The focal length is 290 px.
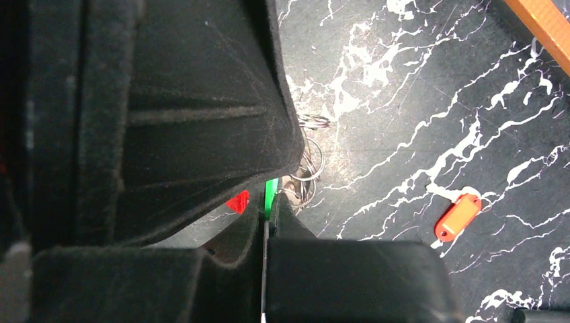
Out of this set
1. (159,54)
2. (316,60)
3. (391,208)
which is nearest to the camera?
(159,54)

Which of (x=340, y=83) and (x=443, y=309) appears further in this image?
(x=340, y=83)

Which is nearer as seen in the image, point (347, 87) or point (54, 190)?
point (54, 190)

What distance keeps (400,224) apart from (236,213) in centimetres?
14.1

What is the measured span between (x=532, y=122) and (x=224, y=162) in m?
0.293

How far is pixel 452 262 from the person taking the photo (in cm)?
26.5

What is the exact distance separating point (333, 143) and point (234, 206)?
0.302 ft

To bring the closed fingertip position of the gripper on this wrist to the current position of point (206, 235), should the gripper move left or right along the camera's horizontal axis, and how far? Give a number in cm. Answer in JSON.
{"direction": "left", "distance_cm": 5.5}

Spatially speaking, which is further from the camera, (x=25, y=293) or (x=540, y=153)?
(x=540, y=153)

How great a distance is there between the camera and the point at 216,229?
231 mm

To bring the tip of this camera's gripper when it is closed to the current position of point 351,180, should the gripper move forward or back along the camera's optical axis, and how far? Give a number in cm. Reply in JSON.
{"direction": "forward", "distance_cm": 9.0}

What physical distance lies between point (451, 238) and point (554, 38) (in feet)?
0.569

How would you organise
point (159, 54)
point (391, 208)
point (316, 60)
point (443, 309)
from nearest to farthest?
point (443, 309), point (159, 54), point (316, 60), point (391, 208)

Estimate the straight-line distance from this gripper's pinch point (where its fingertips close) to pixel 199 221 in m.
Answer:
0.103

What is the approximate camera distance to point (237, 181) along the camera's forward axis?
0.083m

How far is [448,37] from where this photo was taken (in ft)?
0.754

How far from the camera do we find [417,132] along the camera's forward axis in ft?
0.786

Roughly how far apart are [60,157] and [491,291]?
13.86 inches

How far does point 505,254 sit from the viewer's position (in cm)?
27.1

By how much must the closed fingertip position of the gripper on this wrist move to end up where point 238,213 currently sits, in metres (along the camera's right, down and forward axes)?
(-0.029, 0.021, 0.083)

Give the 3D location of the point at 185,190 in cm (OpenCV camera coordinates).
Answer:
(-2.3, 0.6, 6.7)

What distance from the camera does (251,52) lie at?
0.071 meters

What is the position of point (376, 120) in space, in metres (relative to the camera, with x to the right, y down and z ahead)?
(0.073, -0.035, 0.233)

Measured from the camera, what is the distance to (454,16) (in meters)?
0.228

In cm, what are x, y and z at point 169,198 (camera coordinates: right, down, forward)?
(-2.5, 0.7, 6.2)

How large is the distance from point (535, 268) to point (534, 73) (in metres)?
0.184

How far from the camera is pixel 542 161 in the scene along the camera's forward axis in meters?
0.260
